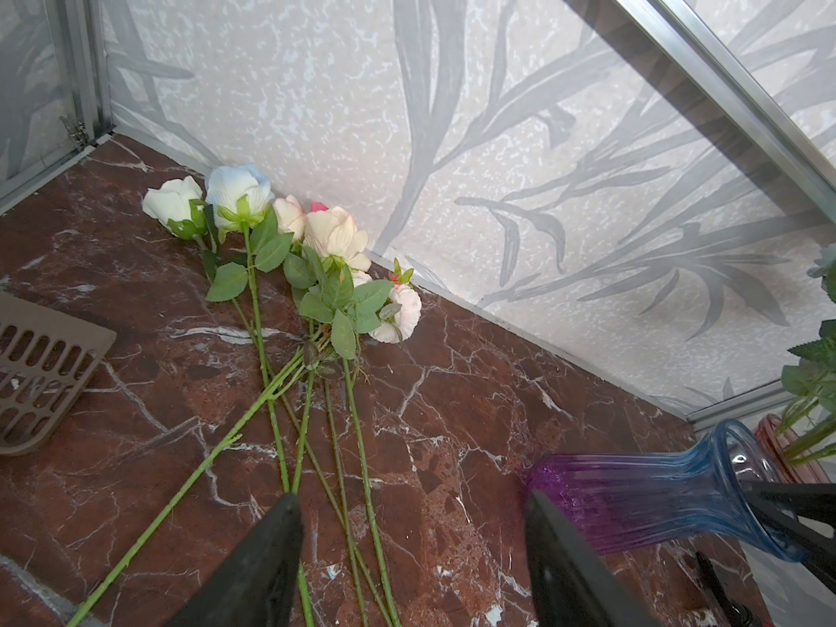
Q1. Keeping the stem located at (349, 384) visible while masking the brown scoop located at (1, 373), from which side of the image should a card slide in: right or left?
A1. left

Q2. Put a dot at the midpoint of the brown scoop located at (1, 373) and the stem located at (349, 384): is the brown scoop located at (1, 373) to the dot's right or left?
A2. left

